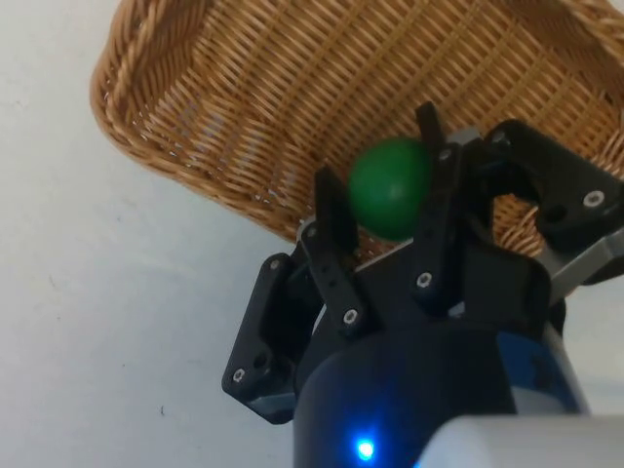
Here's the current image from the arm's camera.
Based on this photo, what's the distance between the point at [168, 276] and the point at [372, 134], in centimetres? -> Close to 18.4 cm.
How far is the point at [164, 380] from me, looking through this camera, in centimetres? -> The depth is 51.0 cm.
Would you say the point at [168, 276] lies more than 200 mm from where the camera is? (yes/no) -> yes
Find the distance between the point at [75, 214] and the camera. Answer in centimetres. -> The depth is 38.9 cm.
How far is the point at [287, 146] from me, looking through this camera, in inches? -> Its depth is about 13.5 in.
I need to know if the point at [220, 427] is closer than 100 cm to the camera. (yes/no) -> yes
